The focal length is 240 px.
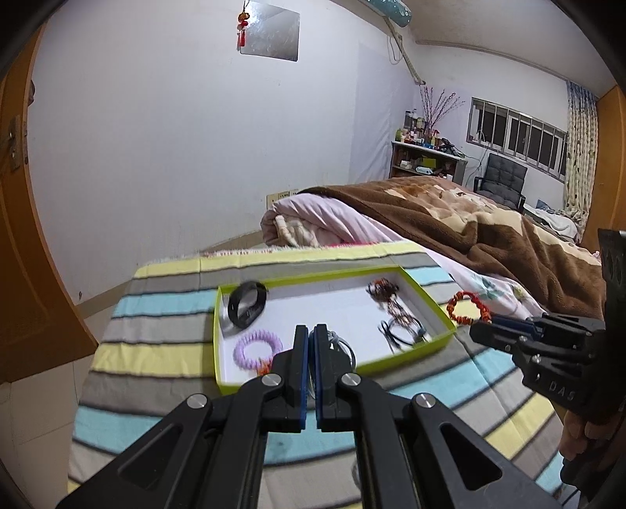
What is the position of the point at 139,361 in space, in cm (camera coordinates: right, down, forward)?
(-20.4, 11.1, 22.1)

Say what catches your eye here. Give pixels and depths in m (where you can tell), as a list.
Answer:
- striped blanket (156, 313): 0.291 m
- purple spiral hair tie (256, 348)
- pale floral sheet (493, 289): 0.440 m
- black band (247, 309)

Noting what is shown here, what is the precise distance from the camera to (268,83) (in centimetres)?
105.1

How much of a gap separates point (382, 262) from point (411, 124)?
8.167 ft

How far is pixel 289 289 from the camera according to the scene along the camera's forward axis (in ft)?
1.103

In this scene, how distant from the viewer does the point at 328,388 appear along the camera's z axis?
7.3 centimetres

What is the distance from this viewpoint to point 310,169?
5.176ft

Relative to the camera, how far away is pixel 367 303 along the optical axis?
1.113 ft

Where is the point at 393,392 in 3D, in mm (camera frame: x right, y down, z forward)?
(89, 132, 221)

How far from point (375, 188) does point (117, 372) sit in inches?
36.07

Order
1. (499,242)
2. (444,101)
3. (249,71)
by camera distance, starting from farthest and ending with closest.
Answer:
1. (444,101)
2. (249,71)
3. (499,242)

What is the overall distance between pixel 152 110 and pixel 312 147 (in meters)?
1.061

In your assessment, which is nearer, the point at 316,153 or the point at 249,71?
the point at 249,71

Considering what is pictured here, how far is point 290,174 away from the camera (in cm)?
147.4

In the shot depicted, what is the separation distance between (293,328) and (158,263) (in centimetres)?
30.0

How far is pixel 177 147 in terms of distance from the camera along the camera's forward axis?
924mm

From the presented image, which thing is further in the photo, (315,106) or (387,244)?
(315,106)

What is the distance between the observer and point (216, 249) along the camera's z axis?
1338 mm
